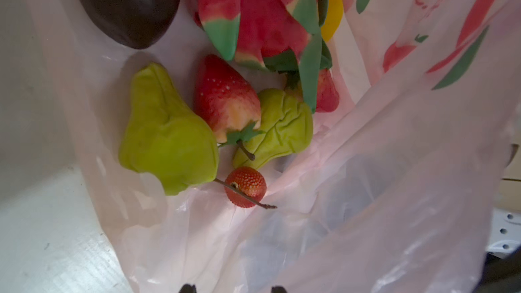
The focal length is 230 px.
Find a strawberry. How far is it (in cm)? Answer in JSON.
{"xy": [227, 102], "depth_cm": 16.9}
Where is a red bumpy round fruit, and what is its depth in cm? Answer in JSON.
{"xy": [245, 178], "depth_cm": 19.4}
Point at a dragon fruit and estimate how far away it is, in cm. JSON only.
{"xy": [261, 10], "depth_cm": 13.6}
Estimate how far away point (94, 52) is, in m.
0.14
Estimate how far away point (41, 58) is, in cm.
13.1
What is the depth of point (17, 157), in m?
0.13
